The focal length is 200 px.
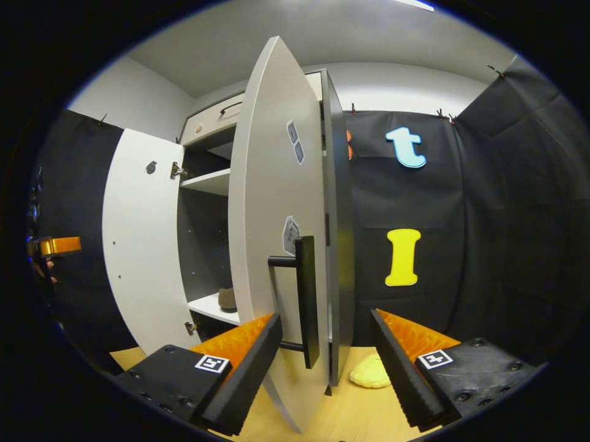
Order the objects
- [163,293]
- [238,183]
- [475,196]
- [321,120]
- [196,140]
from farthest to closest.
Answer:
[475,196] > [196,140] > [163,293] > [321,120] > [238,183]

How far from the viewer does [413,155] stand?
843 mm

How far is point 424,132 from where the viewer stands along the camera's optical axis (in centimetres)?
83.2

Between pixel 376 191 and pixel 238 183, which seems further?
pixel 376 191

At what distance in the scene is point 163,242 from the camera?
1.666 ft

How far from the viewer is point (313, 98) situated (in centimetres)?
34.6

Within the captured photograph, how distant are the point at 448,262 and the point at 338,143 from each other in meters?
0.87

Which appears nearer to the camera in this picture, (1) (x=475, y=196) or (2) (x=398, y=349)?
(2) (x=398, y=349)

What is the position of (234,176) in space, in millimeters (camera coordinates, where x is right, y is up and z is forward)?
(-48, 39, 145)

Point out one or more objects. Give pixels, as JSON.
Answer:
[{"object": "wooden floor", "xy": [356, 410]}]

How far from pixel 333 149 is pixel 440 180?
802mm

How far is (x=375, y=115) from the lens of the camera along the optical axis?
3.065 feet

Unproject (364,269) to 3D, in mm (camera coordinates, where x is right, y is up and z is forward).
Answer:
(333, -268, 882)

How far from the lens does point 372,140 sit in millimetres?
923

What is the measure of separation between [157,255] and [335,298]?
1.703 ft

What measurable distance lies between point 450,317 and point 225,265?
1214 millimetres

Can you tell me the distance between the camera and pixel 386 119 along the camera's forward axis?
91.0cm

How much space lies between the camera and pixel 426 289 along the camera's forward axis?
768 millimetres
